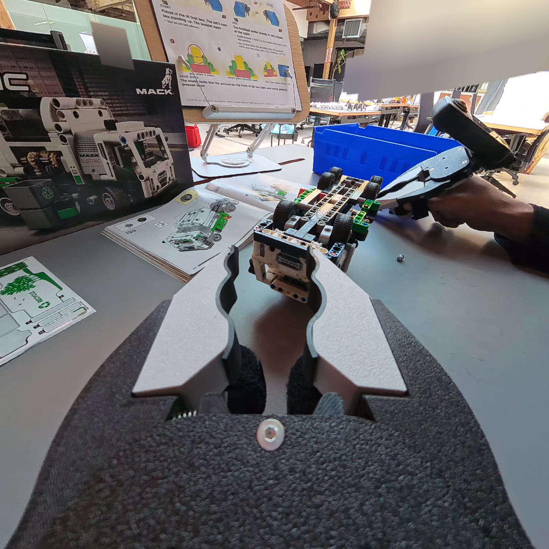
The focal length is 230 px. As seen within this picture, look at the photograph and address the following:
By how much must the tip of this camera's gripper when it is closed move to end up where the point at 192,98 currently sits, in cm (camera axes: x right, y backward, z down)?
(-15.0, -26.5, -30.5)

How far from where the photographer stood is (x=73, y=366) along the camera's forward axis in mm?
180

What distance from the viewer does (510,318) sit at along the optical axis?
0.25m

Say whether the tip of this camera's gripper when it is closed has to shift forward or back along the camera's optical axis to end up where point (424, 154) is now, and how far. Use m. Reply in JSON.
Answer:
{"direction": "forward", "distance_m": 0.268}

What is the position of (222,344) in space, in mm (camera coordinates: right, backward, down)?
(-17, -74, 22)

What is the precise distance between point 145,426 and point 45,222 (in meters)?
0.37

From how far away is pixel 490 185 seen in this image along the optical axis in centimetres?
33.6

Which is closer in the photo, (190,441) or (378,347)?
(190,441)

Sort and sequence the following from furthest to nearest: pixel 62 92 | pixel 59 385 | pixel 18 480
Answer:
1. pixel 62 92
2. pixel 59 385
3. pixel 18 480

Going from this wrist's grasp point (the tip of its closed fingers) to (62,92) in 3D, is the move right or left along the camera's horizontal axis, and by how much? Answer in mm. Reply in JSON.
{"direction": "left", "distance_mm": 237}

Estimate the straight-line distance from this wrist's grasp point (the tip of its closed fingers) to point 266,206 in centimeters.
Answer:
26.5

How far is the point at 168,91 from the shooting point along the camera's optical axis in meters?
0.34

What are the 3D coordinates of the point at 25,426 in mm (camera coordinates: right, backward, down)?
(-160, -148, 98)

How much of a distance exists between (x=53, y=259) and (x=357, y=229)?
34.6 centimetres

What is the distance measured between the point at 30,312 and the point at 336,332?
284 millimetres

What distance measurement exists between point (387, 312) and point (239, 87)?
0.55 m

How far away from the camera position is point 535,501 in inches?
5.36

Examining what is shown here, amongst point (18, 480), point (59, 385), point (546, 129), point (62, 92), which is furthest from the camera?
point (546, 129)

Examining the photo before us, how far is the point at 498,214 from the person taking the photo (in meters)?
0.33

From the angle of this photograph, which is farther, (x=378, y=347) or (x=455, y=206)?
(x=455, y=206)

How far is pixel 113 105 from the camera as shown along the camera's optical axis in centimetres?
29.7

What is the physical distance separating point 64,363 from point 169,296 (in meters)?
0.10

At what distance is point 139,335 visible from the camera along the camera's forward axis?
0.256ft

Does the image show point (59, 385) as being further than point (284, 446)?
Yes

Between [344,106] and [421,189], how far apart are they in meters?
3.70

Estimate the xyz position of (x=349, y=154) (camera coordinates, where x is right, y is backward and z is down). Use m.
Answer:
(0.169, -0.521, -0.271)

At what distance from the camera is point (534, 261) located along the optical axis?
1.079 ft
